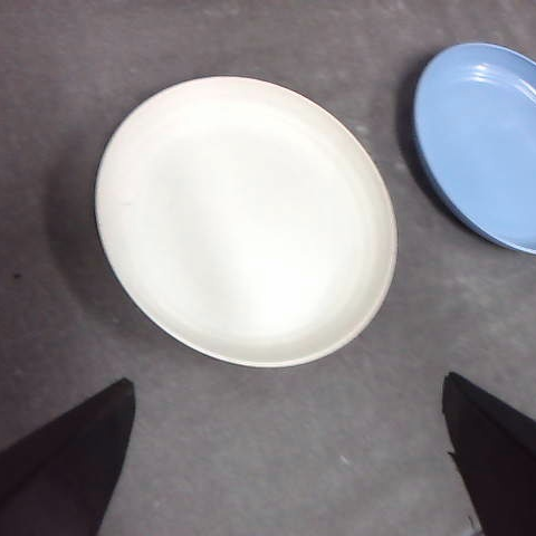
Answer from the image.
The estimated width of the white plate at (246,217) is 0.20 meters.
